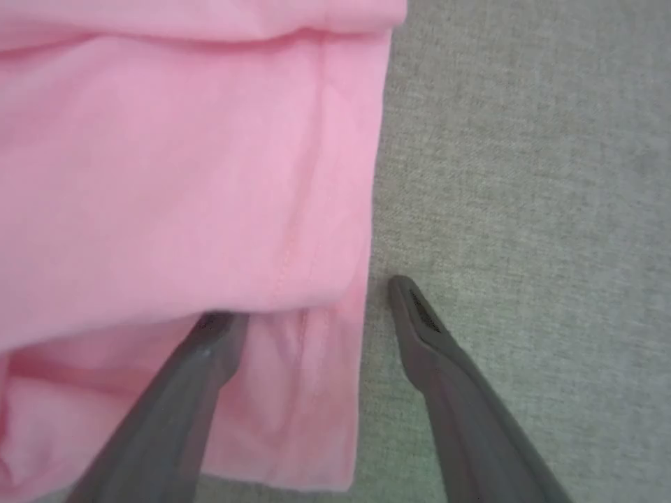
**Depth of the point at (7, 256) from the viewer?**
9.0cm

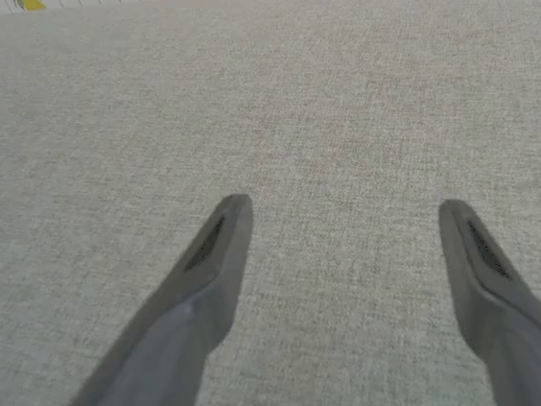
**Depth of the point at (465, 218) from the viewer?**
9.7cm

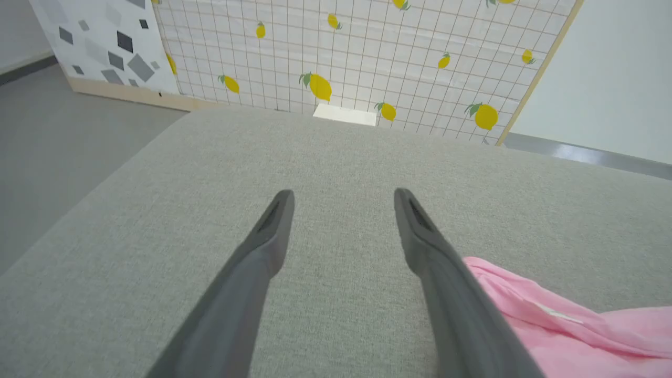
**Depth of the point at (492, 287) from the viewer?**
19.6cm

